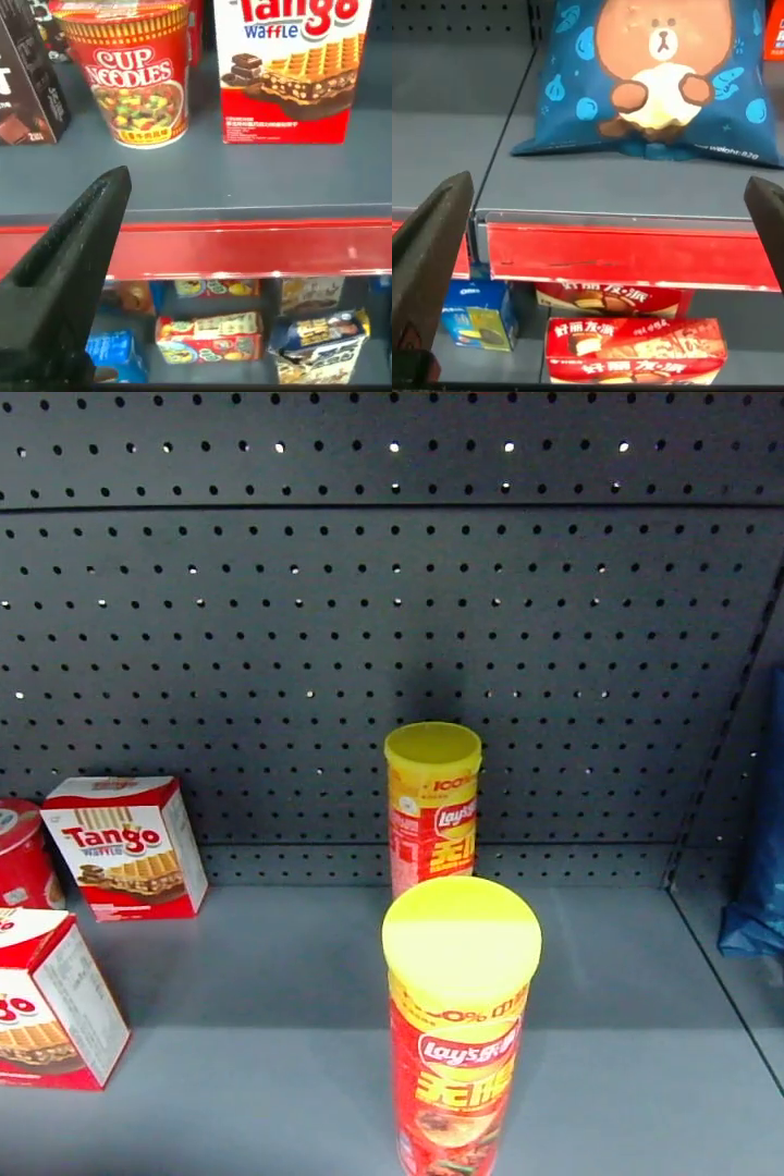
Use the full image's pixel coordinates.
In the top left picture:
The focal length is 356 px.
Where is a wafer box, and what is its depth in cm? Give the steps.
Location: (294, 71)
Endpoints: (219, 72), (357, 72)
Size in the image = 357 − 219 = 138 px
Actual size ≈ 9.4 cm
Distance = focal length × actual size ÷ size in the image = 356 × 9.4 ÷ 138 = 24.2 cm
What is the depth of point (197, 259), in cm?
23.8
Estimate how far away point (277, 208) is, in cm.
23.2
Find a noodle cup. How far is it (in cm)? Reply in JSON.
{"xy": [127, 71], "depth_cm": 23.0}
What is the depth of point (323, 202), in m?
0.234
